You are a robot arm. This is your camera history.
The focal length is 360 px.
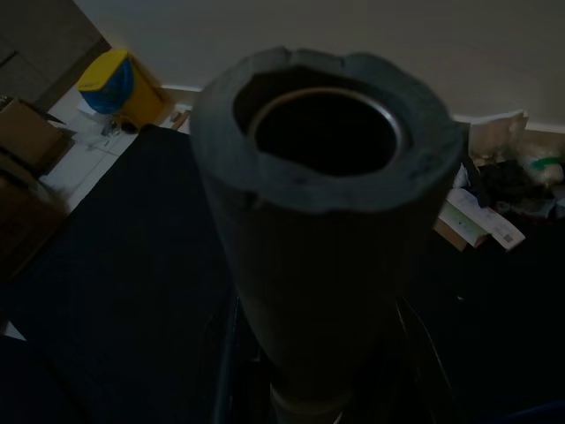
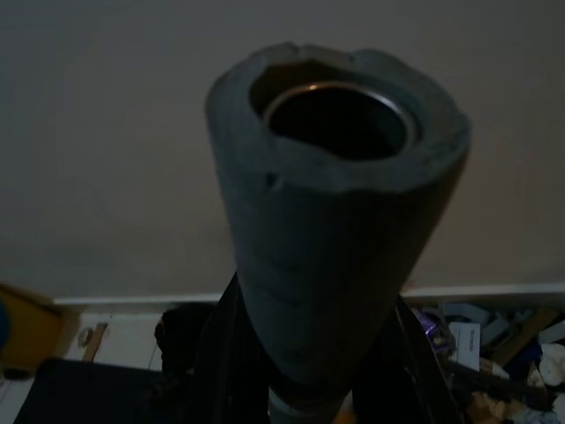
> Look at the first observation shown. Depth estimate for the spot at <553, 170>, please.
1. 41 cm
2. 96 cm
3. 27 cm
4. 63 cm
4
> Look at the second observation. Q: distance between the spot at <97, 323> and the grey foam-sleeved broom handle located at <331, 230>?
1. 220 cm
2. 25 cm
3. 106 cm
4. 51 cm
3
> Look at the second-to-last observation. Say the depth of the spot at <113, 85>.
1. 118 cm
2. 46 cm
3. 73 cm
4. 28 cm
1
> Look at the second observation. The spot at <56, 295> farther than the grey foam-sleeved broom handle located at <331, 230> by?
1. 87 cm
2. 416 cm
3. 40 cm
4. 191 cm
1
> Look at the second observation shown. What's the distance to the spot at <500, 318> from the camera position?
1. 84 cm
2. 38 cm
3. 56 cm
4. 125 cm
3
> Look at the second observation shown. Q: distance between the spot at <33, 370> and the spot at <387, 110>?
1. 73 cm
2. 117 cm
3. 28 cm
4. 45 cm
2
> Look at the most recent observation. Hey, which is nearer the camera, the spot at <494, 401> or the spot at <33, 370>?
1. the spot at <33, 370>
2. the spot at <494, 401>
2
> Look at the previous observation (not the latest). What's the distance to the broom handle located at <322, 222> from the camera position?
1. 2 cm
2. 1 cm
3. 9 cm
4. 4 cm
4
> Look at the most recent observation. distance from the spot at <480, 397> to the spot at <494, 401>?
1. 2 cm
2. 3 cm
1
